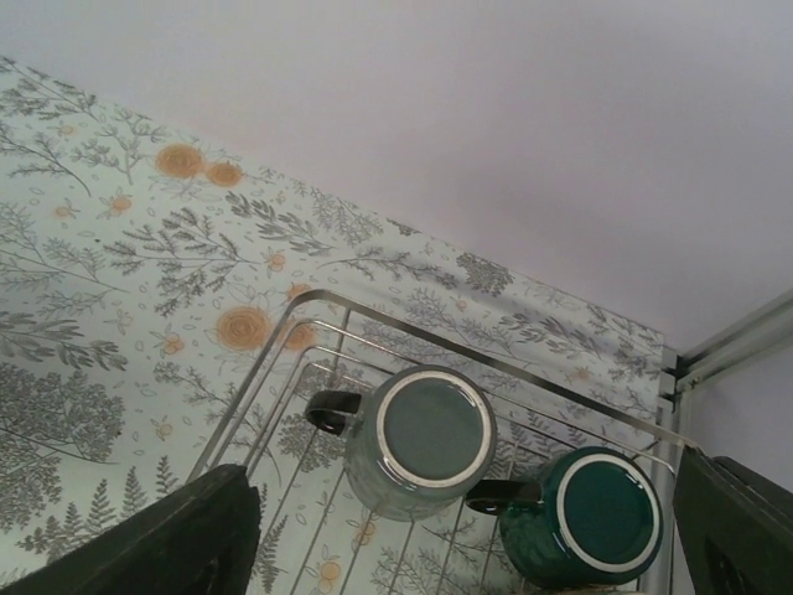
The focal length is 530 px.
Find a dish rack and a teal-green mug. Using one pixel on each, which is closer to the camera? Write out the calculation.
Dish rack: at (332, 550), depth ≈ 37.6 cm
Teal-green mug: at (580, 515), depth ≈ 32.3 cm
Compare the depths: 32.3 < 37.6
Closer to the camera: teal-green mug
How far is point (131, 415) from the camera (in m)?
0.380
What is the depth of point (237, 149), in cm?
50.6
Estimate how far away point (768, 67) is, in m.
0.308
